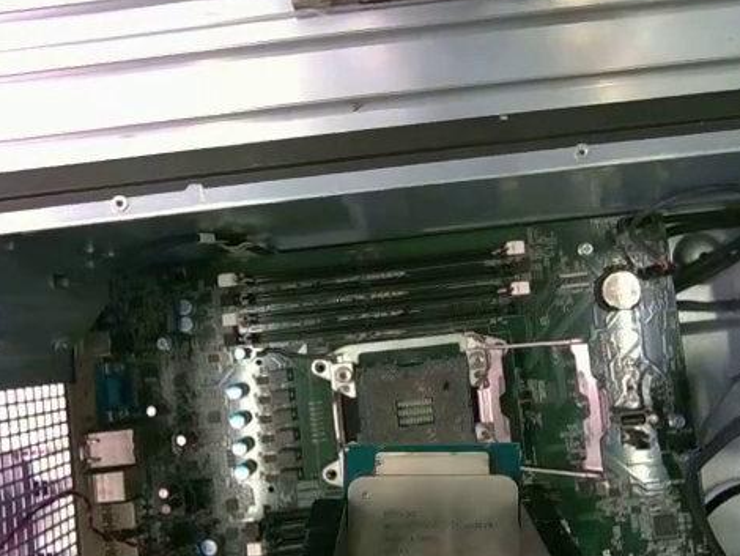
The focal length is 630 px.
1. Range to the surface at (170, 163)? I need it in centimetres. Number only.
18.9
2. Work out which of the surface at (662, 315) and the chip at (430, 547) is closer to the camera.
chip at (430, 547)
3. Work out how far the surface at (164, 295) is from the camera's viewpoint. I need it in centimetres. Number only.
33.8
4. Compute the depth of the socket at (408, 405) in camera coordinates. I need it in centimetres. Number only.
32.2
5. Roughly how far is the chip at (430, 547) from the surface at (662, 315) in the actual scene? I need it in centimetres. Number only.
22.3
